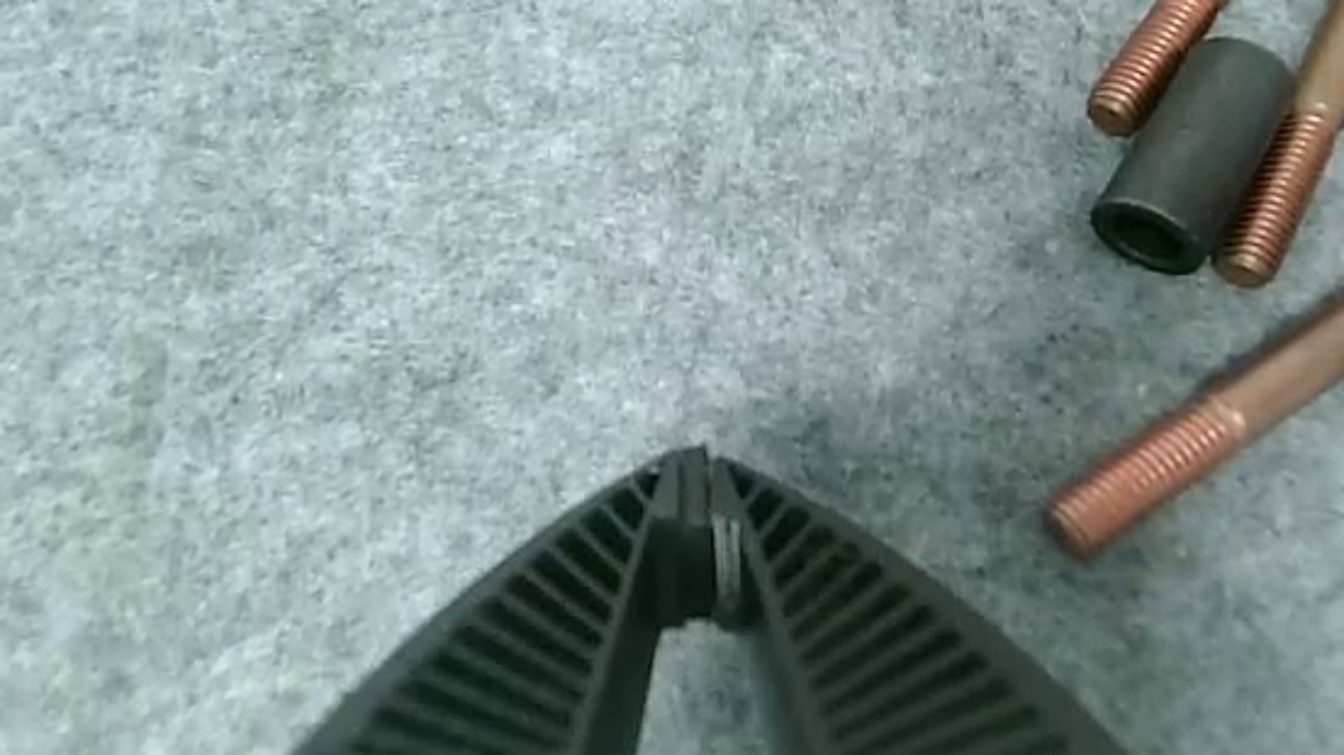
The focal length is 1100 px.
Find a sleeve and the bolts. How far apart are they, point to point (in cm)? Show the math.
Sleeve: at (1194, 154), depth: about 16.1 cm
Bolts: at (1267, 395), depth: about 15.4 cm
Offset across the image: about 3.5 cm
Depth offset = 16.1 - 15.4 = 0.7 cm
Distance = sqrt(offset across the image^2 + depth offset^2) = sqrt(3.5^2 + 0.7^2) = 3.6 cm
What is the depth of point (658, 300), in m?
0.171
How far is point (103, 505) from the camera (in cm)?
16.0
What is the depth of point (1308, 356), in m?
0.156
